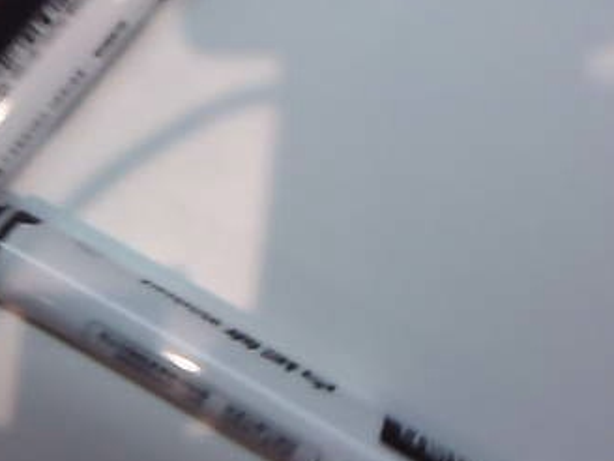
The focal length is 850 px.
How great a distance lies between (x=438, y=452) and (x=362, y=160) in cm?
5.2

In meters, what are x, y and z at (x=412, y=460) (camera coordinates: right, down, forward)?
(0.017, 0.038, 0.149)

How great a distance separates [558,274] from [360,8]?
0.197 ft

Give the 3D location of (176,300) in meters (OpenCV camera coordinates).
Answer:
(-0.023, 0.013, 0.153)

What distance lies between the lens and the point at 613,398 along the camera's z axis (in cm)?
16.0

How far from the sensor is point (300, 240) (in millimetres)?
160

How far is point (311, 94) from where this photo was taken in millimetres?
159

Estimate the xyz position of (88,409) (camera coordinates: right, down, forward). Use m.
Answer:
(-0.041, 0.034, 0.162)

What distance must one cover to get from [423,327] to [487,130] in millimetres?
38

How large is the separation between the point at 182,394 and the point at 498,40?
85 millimetres

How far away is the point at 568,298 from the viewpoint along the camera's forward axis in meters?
0.160

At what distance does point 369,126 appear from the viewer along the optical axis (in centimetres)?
15.9

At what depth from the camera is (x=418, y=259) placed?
160 millimetres

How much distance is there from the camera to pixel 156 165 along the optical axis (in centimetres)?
16.0

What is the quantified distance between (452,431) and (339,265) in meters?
0.035

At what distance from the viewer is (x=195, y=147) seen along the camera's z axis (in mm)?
160

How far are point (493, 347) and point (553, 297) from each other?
0.046 ft

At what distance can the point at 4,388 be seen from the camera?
16.2 centimetres
